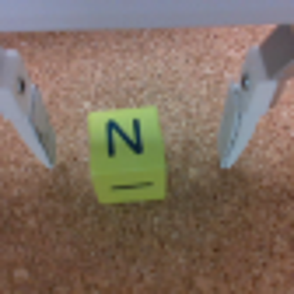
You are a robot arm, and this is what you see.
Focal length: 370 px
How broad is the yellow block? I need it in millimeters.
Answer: 32 millimeters
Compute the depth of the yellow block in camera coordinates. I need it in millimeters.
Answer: 165 millimeters
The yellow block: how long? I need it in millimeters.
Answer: 45 millimeters
